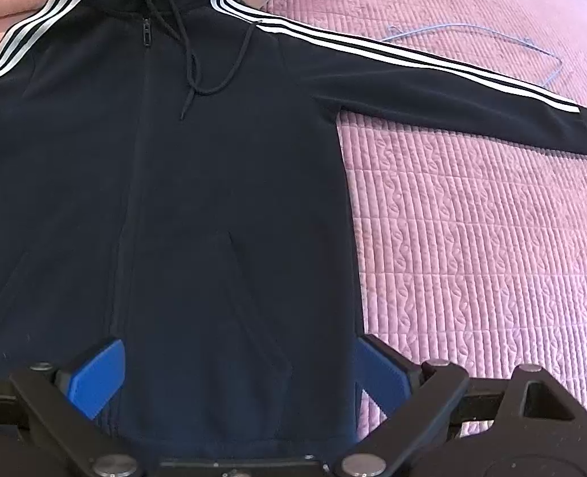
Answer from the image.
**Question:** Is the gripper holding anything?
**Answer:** The gripper's jaws are open and it doesn't appear to be holding anything.

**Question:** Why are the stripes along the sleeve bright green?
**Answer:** They aren't green; they're white.

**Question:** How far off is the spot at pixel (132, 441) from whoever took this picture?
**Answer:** ~33.2 cm.

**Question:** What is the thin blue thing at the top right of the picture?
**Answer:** It looks like a thin blue cord or strap lying on the pink fabric.

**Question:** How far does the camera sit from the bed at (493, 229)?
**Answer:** ~46.8 cm.

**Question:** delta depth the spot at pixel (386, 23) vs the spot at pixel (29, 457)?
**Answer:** ~59.3 cm.

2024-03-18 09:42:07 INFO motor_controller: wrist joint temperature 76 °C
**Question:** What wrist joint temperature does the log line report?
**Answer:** 76 °C

